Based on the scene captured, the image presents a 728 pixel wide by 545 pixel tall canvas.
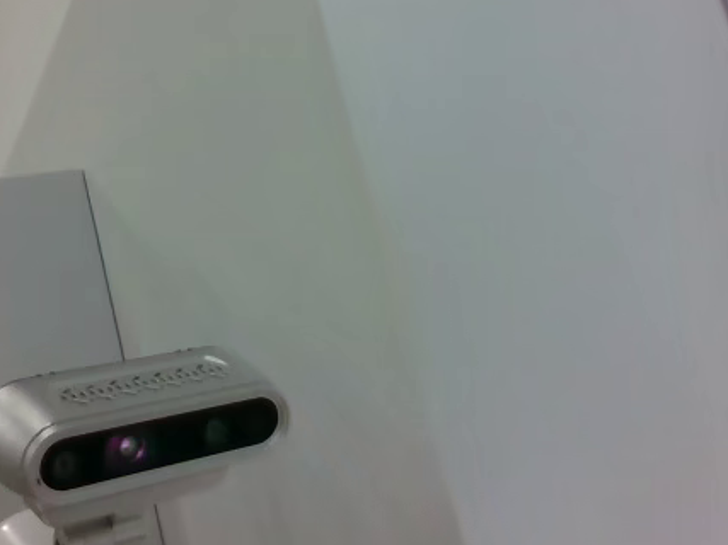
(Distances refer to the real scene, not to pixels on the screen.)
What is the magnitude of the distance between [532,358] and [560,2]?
0.256m

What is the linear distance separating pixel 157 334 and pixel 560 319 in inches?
35.83

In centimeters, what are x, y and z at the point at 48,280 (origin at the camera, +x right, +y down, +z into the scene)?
(-51.2, 1.3, 166.1)

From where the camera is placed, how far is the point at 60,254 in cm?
167.7

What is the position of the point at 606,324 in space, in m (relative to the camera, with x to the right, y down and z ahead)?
(0.159, 0.034, 0.693)

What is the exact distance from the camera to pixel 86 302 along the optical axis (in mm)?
1677

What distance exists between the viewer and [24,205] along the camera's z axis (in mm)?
1674

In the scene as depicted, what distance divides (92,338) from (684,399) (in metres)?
1.209

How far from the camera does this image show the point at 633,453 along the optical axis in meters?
0.684

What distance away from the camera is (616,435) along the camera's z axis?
0.695 m

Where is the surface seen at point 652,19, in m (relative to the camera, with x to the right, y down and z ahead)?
(0.163, -0.144, 0.595)

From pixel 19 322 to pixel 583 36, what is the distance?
1224 millimetres

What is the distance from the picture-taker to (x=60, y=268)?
1672 mm

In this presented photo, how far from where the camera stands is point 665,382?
65.3 cm

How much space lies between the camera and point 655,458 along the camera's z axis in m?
0.668

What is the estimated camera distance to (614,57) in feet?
2.064

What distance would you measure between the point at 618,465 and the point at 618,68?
0.259 meters

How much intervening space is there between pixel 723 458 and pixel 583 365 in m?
0.119
